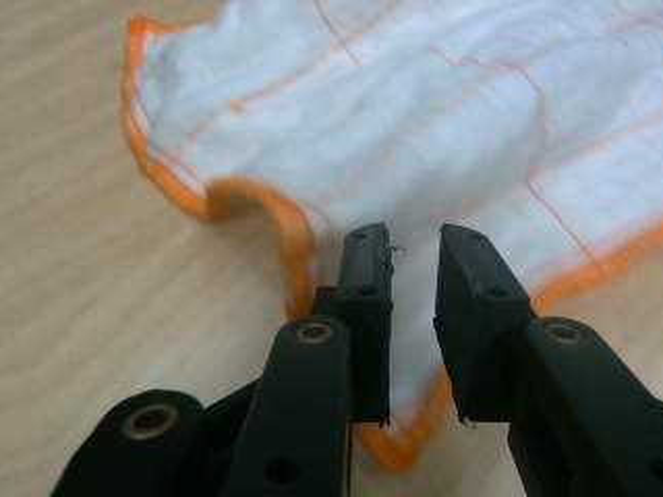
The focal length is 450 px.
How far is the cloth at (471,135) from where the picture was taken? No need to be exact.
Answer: 14 cm
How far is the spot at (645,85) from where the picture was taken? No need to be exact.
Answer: 16 cm
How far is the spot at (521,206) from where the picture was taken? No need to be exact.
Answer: 15 cm
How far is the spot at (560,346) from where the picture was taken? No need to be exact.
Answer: 6 cm
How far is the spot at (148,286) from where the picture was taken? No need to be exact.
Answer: 15 cm
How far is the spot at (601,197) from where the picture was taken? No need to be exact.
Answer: 15 cm
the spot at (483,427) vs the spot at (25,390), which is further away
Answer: The spot at (25,390)
